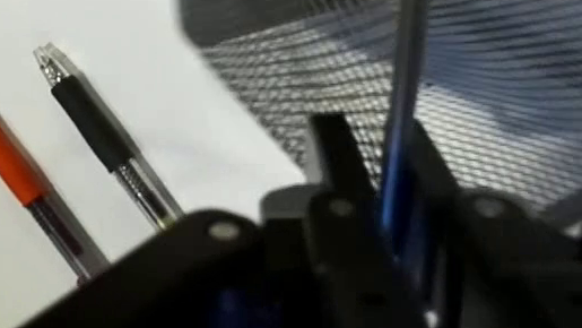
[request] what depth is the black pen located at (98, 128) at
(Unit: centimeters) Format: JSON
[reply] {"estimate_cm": 29.5}
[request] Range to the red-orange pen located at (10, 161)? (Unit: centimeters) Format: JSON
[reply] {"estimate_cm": 30.6}
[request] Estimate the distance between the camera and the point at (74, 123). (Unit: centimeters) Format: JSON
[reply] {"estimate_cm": 29.8}
